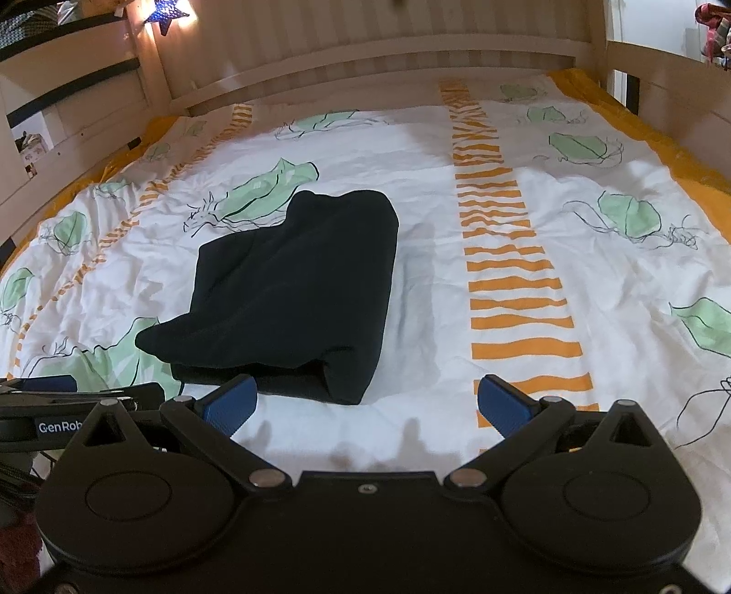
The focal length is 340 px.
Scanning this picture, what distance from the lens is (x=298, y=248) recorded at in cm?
31.9

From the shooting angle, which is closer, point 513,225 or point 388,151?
point 513,225

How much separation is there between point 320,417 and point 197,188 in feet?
2.370

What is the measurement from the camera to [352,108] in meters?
0.945

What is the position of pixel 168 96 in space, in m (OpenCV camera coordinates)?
(-0.949, -0.959, 1.165)

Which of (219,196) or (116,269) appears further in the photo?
(219,196)

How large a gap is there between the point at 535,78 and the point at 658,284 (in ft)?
3.316

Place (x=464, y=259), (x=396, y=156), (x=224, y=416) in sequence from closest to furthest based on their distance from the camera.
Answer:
(x=224, y=416) → (x=464, y=259) → (x=396, y=156)

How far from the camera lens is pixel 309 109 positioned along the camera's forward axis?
1.034 metres

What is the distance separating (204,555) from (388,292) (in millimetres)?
261

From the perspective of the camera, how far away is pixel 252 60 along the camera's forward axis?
3.557ft

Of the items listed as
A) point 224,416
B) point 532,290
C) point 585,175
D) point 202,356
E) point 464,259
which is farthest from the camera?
point 585,175

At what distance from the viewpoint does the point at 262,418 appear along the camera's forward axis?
0.840 feet

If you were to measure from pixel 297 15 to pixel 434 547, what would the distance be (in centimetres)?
147.8

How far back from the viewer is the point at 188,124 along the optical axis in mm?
1147

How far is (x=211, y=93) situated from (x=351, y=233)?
1.367m

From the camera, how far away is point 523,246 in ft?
1.156

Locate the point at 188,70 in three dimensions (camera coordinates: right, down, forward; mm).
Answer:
(-823, -1038, 1103)

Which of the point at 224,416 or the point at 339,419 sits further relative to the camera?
the point at 339,419

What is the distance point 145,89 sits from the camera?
1038mm

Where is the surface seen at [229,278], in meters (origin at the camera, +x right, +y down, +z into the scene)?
(-0.141, -0.022, 0.318)

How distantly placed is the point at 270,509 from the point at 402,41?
1.345 metres

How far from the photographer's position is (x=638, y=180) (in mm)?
407
